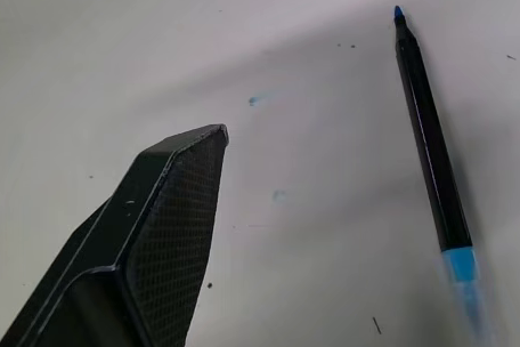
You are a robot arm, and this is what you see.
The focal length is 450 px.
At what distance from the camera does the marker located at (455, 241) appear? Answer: 15.1 centimetres.
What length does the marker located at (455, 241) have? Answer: 13.5 centimetres.
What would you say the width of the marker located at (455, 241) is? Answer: 1.0 centimetres.
